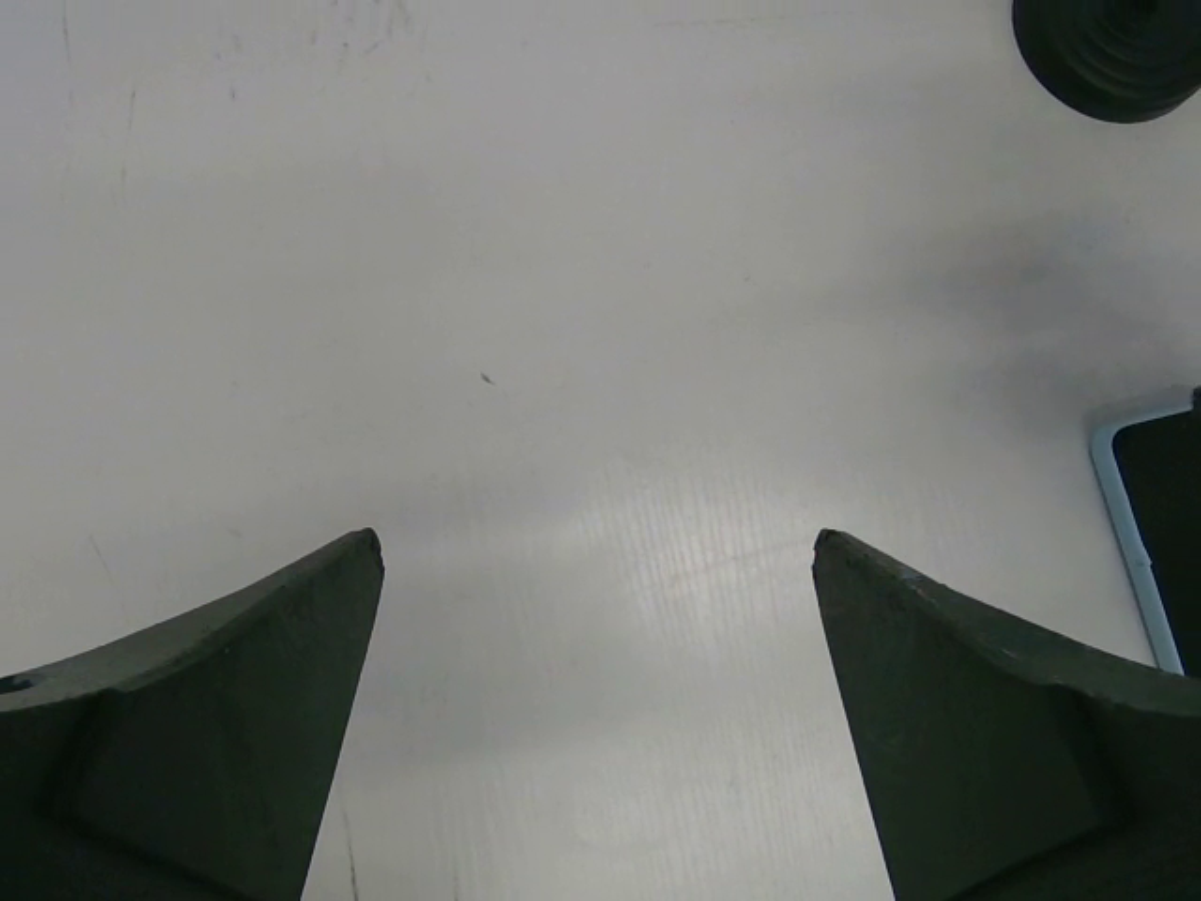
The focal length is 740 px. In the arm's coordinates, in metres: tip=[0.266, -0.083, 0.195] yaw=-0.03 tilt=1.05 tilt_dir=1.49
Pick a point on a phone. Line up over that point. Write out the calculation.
Phone: pixel (1145, 451)
Spot straight below the gripper: (564, 566)
Gap right in the image: about 0.283 m
Gap up in the image: about 0.057 m
Image right, in the arm's axes = (cos(yaw), sin(yaw)) = (cos(-0.03), sin(-0.03)) = (1.000, -0.030)
Image up, in the arm's axes = (-sin(yaw), cos(yaw)) = (0.030, 1.000)
Move = gap right * image right + gap up * image up = 0.283 * (1.000, -0.030) + 0.057 * (0.030, 1.000) = (0.285, 0.049) m
New position = tip + move = (0.266, -0.083) + (0.285, 0.049) = (0.551, -0.034) m
Length of the move = sqrt(0.285^2 + 0.049^2) = 0.289 m
Lined up to begin with (within 0.02 m)? 0.289 >= 0.02, so no
